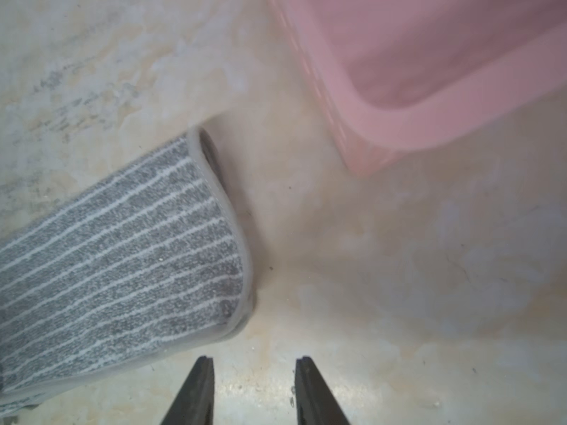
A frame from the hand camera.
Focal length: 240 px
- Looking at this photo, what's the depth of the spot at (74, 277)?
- 16.4 centimetres or so.
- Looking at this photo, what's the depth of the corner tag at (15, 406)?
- 16.9 centimetres or so.
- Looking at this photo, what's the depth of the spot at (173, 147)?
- 15.2 centimetres or so.
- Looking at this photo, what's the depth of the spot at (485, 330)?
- 12.3 centimetres or so.
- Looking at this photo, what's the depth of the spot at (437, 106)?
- 5.8 centimetres or so.
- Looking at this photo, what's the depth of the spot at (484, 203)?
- 12.6 centimetres or so.
